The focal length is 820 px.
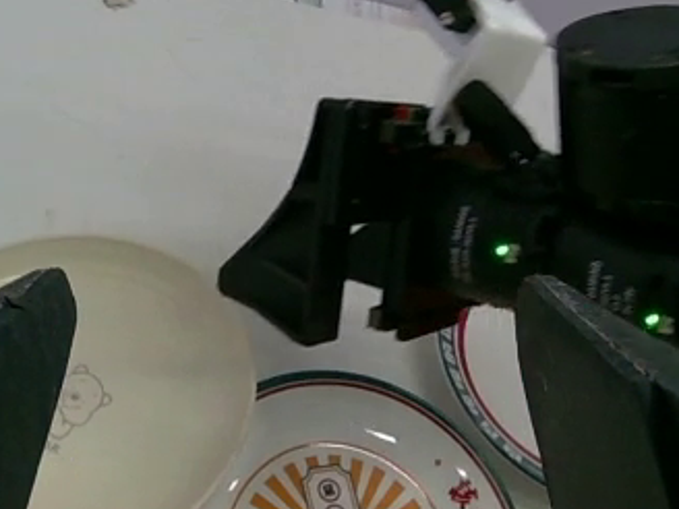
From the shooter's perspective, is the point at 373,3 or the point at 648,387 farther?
the point at 373,3

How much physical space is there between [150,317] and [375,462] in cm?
15.3

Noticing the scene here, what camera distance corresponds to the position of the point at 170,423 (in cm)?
43.5

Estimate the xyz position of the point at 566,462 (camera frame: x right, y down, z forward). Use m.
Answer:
(0.033, 0.030, 0.122)

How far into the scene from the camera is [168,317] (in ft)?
1.54

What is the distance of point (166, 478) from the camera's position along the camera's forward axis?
0.42m

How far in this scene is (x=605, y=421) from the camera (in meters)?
0.10

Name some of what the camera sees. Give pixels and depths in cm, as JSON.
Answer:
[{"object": "bear plate", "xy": [98, 379], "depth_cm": 44.3}]

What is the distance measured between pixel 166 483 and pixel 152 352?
7.4 centimetres

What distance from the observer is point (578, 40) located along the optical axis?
0.834 feet

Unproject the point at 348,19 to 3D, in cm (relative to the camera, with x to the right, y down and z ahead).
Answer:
(0.8, -21.0, 71.5)

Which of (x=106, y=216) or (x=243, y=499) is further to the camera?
(x=106, y=216)

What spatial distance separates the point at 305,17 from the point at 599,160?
0.49 m

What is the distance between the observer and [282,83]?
640 millimetres

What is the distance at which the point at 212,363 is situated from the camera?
17.77 inches

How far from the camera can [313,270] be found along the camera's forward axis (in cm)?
32.4

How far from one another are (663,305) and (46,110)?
1.437ft

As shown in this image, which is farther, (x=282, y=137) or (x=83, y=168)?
(x=282, y=137)
